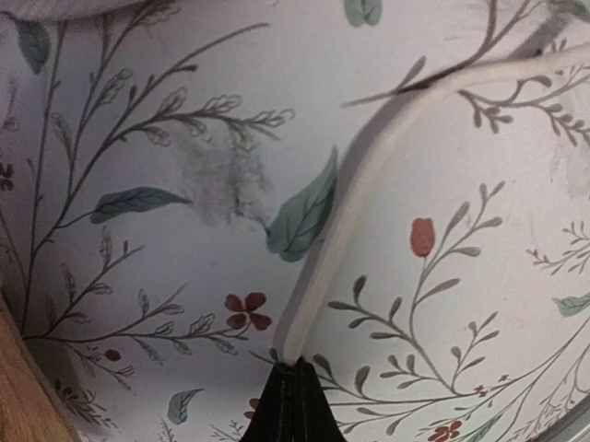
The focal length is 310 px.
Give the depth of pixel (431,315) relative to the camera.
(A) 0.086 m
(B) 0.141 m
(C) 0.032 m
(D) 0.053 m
(A) 0.086 m
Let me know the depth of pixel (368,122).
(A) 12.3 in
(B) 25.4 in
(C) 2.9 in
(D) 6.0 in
(C) 2.9 in
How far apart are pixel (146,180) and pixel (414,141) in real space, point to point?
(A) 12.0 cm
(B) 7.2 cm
(B) 7.2 cm
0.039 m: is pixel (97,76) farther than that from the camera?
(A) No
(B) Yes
(B) Yes
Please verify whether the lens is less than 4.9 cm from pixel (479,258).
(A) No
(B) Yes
(A) No
